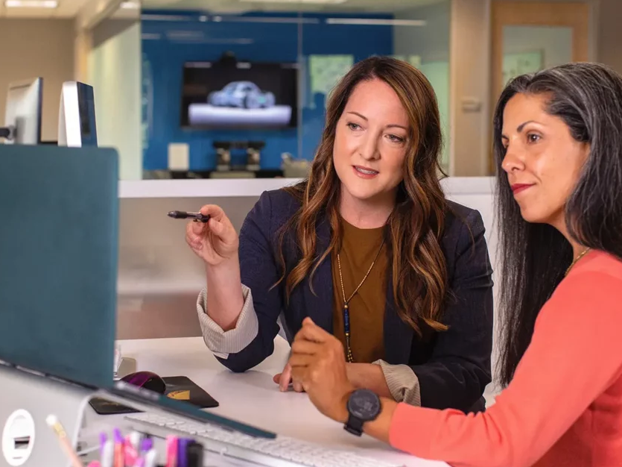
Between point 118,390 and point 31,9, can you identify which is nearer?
point 118,390

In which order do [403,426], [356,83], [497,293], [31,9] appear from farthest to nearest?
[31,9]
[497,293]
[356,83]
[403,426]

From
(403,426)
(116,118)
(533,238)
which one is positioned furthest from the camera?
(116,118)

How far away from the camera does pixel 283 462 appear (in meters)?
1.37

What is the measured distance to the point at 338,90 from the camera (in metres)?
2.10

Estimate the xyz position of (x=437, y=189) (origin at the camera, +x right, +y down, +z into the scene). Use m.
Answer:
(0.28, -0.10, 2.08)

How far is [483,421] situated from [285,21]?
7.14m

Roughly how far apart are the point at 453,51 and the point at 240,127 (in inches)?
76.9

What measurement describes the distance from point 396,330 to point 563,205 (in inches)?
27.1

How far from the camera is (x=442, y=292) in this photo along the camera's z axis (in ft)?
6.66

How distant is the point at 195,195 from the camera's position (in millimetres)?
3129

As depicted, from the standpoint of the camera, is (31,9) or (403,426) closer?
(403,426)

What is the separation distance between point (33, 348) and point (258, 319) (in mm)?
835

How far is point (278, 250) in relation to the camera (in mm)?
2108

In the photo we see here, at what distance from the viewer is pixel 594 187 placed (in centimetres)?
135

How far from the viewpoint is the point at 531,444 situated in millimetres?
1245

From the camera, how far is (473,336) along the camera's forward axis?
2.01 meters

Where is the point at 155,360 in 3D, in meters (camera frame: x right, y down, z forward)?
(-0.34, 0.28, 2.09)

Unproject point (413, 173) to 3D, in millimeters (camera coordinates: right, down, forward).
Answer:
(218, -128, 2025)

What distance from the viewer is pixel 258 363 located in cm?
202

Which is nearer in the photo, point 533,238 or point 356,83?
point 533,238

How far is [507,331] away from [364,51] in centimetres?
684

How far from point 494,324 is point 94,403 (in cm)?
149
